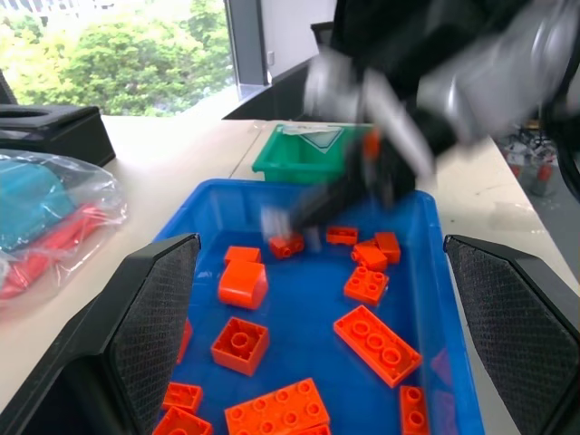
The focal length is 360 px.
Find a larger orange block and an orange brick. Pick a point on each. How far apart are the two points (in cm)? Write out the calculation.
Larger orange block: pixel (375, 343), depth: about 25.0 cm
Orange brick: pixel (238, 349), depth: about 24.5 cm
Offset across the image: about 9.5 cm
Depth offset = 25.0 - 24.5 = 0.5 cm
Straight-line distance = sqrt(offset across the image^2 + depth offset^2) = sqrt(9.5^2 + 0.5^2) = 9.5 cm
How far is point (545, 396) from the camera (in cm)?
6.3
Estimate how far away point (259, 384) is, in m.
0.238
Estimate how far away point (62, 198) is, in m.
0.386
